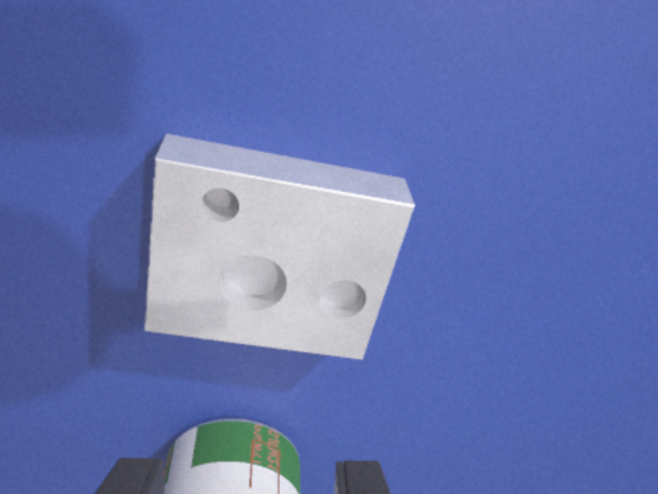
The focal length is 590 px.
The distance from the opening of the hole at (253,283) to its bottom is 10 mm.
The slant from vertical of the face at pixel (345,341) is 90°.
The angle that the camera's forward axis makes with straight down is 31°.
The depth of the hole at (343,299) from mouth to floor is 7 mm.
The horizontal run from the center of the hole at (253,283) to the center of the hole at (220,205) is 33 mm.
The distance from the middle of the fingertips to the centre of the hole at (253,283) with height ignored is 26 mm.
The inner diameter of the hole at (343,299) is 17 mm.
